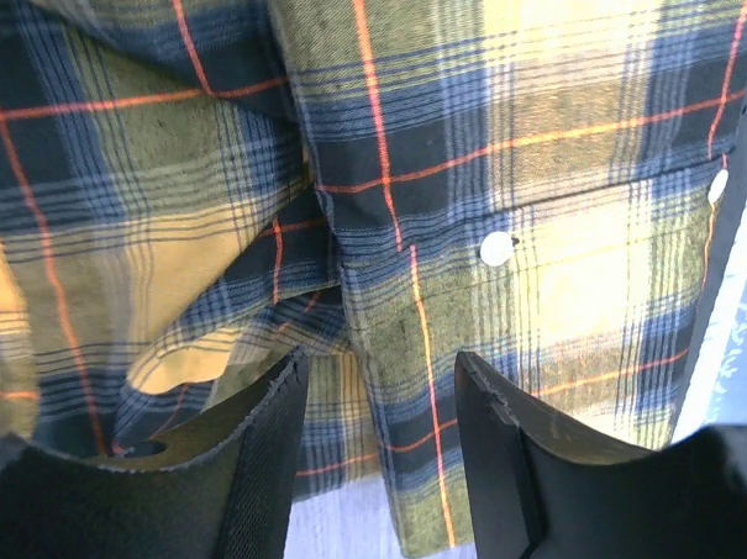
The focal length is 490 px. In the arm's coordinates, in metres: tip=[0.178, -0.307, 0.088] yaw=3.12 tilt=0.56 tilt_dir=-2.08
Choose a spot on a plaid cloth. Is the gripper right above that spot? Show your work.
Plaid cloth: at (242, 182)
Where the gripper would land: (365, 323)
Error right in the image ≈ -0.036 m
Error up in the image ≈ 0.047 m
Image right, in the arm's axes = (cos(yaw), sin(yaw)) = (cos(3.12), sin(3.12)) = (-1.000, 0.022)
Image up, in the arm's axes = (-sin(yaw), cos(yaw)) = (-0.022, -1.000)
Move = error right × image right + error up × image up = -0.036 × (-1.000, 0.022) + 0.047 × (-0.022, -1.000) = (0.035, -0.048) m
Goal = tip + move = (0.178, -0.307) + (0.035, -0.048) = (0.213, -0.355) m
Distance to move = √(0.035² + (-0.048)²) = 0.059 m
Lined up (within 0.02 m)? 0.059 ≥ 0.02, so no
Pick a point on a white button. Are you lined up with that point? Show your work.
White button: at (498, 246)
Where the gripper would land: (365, 323)
Error right in the image ≈ 0.051 m
Error up in the image ≈ 0.024 m
Image right, in the arm's axes = (cos(yaw), sin(yaw)) = (cos(3.12), sin(3.12)) = (-1.000, 0.022)
Image up, in the arm's axes = (-sin(yaw), cos(yaw)) = (-0.022, -1.000)
Move = error right × image right + error up × image up = 0.051 × (-1.000, 0.022) + 0.024 × (-0.022, -1.000) = (-0.052, -0.023) m
Goal = tip + move = (0.178, -0.307) + (-0.052, -0.023) = (0.126, -0.330) m
Distance to move = √((-0.052)² + (-0.023)²) = 0.057 m
Lined up (within 0.02 m)? 0.057 ≥ 0.02, so no
